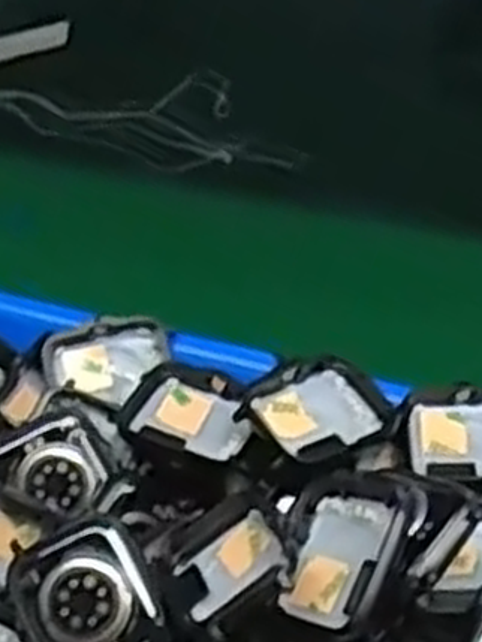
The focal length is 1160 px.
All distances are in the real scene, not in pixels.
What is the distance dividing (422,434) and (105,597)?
0.400ft

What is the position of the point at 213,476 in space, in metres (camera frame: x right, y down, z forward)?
(-0.009, 0.049, 0.359)

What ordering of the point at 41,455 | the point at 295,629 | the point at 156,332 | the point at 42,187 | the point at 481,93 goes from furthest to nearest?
the point at 481,93 > the point at 42,187 > the point at 156,332 > the point at 41,455 > the point at 295,629

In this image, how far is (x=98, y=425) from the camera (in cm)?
37.4

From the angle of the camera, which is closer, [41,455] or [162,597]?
[162,597]

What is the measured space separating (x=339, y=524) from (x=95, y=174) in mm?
327

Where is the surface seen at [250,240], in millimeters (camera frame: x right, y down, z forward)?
(5, -43, 633)

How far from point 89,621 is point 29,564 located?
0.079ft

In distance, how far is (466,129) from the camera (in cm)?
110.7

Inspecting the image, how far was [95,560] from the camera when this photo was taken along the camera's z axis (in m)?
0.314

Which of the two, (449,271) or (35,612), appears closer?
(35,612)

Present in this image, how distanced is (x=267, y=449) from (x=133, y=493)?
0.143ft

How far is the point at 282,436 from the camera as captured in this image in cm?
36.0

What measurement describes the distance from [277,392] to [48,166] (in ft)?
0.867

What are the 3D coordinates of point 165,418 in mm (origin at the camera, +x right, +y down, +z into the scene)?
(-25, 32, 380)

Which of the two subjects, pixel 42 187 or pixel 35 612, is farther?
pixel 42 187

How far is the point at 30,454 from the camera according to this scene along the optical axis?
1.174 feet

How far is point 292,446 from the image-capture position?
1.174 feet

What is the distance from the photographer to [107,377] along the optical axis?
0.401 m

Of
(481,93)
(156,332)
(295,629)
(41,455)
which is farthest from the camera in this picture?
(481,93)

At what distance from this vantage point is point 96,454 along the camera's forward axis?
363mm

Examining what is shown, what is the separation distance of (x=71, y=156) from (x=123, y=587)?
0.321 meters

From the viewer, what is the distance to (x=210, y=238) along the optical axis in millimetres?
632
